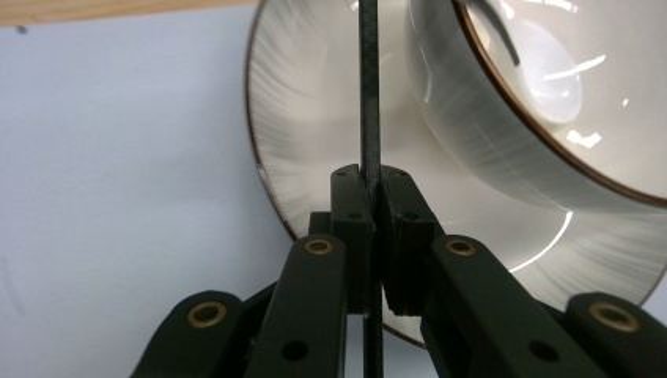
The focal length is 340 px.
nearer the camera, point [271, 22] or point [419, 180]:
point [271, 22]
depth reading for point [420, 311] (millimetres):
83
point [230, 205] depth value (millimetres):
130
